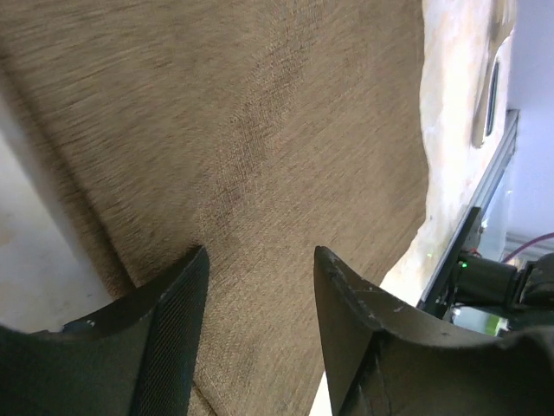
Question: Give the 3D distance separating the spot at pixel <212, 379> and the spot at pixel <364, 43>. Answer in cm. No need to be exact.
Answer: ~19 cm

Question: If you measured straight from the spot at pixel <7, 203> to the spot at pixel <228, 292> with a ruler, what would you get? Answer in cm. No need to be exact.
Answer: ~9 cm

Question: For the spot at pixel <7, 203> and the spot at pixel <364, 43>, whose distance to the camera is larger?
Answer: The spot at pixel <364, 43>

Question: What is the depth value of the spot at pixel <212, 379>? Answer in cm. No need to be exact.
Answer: ~17 cm

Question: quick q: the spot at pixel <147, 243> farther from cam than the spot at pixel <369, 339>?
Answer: Yep

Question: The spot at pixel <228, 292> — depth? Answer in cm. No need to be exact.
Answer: ~17 cm

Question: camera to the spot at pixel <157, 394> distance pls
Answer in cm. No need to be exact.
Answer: ~8 cm

